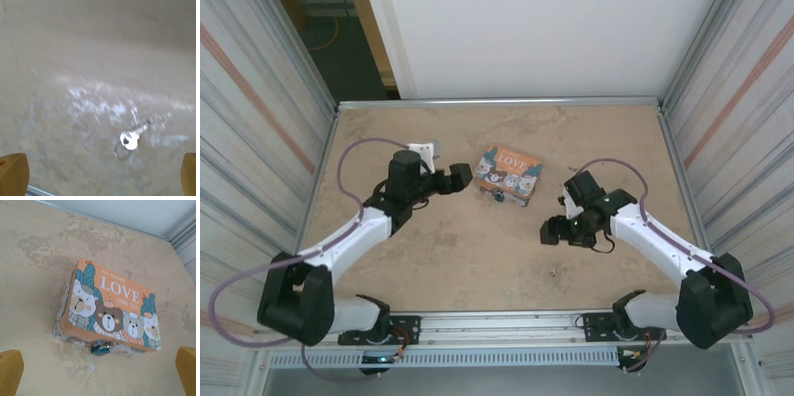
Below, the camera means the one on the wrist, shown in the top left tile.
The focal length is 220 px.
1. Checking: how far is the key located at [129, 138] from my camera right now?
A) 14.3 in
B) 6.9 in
B
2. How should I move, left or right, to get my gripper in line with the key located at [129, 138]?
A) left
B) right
B
